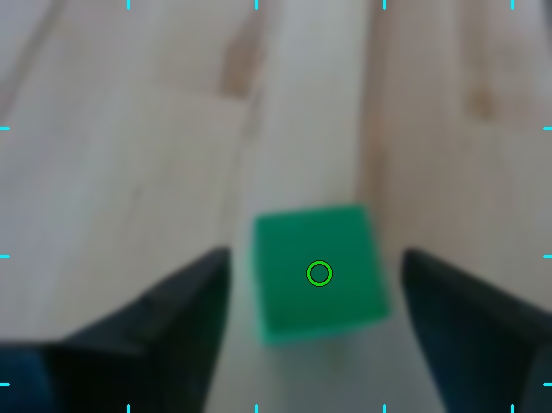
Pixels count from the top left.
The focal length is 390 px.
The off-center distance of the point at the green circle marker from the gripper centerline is 0.2 centimetres left.
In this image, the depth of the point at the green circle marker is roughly 9.9 centimetres.
